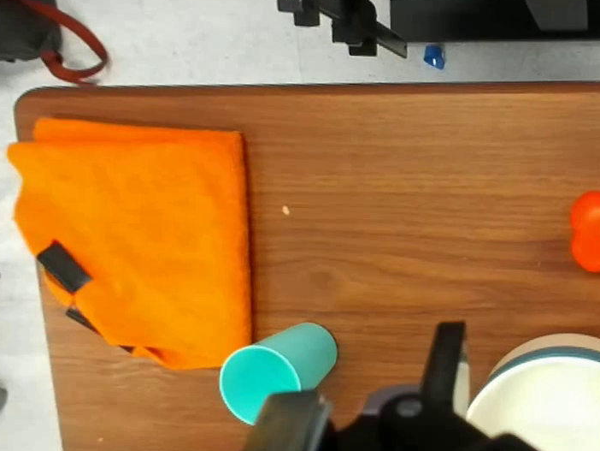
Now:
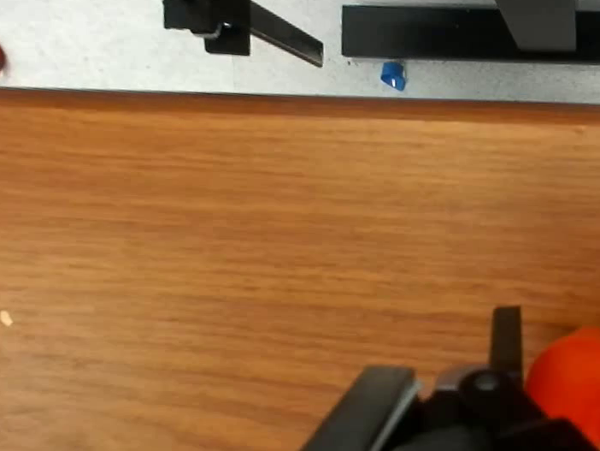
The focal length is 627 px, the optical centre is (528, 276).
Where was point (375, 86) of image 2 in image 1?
[418, 66]
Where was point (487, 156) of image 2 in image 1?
[544, 110]
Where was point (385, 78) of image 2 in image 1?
[428, 59]
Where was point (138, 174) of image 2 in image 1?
[358, 128]
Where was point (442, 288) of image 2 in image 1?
[522, 182]
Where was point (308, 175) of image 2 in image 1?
[450, 125]
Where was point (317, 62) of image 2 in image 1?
[404, 55]
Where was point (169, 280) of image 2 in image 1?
[376, 184]
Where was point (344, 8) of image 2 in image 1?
[392, 1]
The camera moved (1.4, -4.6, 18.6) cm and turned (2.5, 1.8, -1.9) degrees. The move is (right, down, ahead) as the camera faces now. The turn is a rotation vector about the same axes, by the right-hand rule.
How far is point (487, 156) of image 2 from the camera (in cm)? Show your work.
In image 1: (544, 110)
Lens distortion: small
With the camera's turn undone = (544, 110) rotated by (-2.5, -1.8, 1.9) degrees = (529, 139)
Shift in x = 529 - 487 = 42 px
Pixels from centre = 529 - 528 = 1 px
Depth = (focal length · move right - pixels from centre · move ahead) / shift = (627 · 1.4 - 1 · 18.6) / 42 = (877.8 - 18.6) / 42 = 859.2 / 42 = 20.5 cm
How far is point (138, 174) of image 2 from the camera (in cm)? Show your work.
In image 1: (358, 128)
Lens distortion: small
With the camera's turn undone = (358, 128) rotated by (-2.5, -1.8, 1.9) degrees = (343, 150)
Shift in x = 343 - 138 = 205 px
Pixels from centre = 343 - 528 = -185 px
Depth = (focal length · move right - pixels from centre · move ahead) / shift = (627 · 1.4 - (-185) · 18.6) / 205 = (877.8 - (-3441)) / 205 = 4318.8 / 205 = 21.1 cm
